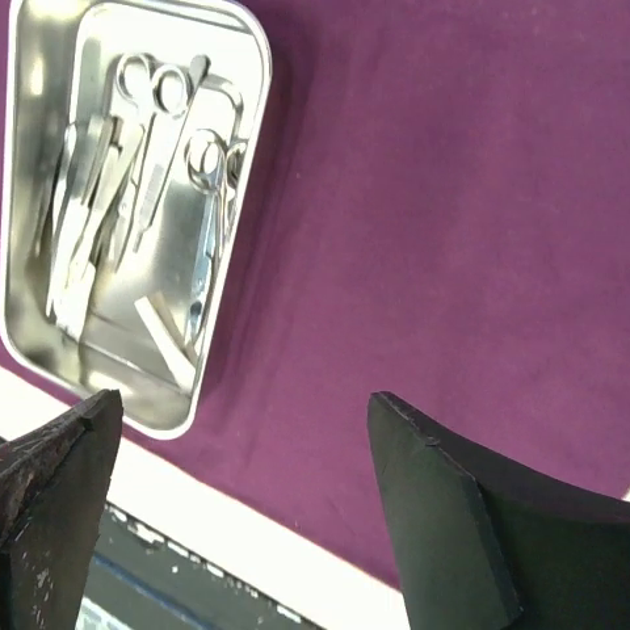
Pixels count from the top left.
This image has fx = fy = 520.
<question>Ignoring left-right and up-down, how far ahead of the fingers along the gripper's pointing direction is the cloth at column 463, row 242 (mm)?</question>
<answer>About 111 millimetres</answer>
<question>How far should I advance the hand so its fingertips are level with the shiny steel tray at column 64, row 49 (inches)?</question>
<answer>About 9.4 inches</answer>
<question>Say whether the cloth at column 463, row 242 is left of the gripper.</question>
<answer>No</answer>
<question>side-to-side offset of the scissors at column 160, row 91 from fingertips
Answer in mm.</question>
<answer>52 millimetres left</answer>
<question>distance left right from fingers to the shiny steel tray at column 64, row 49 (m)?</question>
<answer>0.111 metres left</answer>
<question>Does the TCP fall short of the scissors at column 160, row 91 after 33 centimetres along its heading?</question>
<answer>No</answer>
